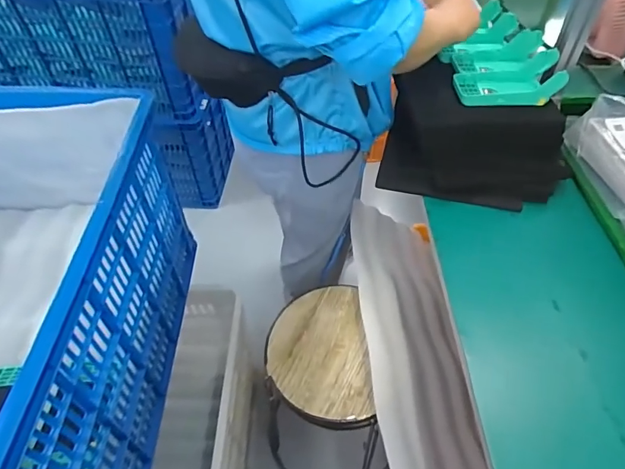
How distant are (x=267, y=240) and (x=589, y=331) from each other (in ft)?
4.535

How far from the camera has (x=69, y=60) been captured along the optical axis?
4.297 feet

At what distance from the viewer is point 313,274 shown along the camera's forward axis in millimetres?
1096

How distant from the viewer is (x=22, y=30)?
1.268 meters

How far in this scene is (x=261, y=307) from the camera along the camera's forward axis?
178.9 cm

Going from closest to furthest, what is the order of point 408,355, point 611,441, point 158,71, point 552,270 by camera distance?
point 611,441, point 552,270, point 408,355, point 158,71

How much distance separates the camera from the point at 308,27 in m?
0.470

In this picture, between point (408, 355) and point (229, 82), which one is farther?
point (408, 355)

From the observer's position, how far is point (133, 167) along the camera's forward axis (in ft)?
2.260

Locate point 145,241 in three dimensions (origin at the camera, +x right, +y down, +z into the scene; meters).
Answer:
(-0.276, 0.013, 0.754)

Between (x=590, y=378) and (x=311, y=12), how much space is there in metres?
0.540

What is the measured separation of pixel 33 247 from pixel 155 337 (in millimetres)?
309

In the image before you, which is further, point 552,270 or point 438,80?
point 438,80

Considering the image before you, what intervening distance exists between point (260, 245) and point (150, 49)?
805 mm

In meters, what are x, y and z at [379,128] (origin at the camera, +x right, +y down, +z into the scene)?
(0.121, -0.186, 0.740)

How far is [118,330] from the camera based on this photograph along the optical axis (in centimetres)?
63.4

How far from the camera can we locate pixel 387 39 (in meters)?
0.479

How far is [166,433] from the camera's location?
981mm

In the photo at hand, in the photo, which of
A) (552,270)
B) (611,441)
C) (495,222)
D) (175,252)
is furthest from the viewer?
(175,252)

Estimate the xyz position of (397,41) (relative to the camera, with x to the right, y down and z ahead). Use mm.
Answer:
(100, -222, 482)

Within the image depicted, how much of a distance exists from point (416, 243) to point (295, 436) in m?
0.577

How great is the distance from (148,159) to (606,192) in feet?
2.562

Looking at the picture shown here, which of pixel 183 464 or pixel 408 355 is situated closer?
pixel 408 355
